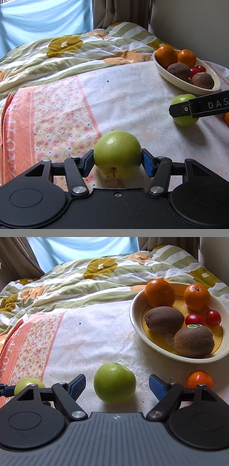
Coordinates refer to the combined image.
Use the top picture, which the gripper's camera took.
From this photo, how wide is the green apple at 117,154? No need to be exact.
49 millimeters
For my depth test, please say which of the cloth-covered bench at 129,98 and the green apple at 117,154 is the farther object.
the cloth-covered bench
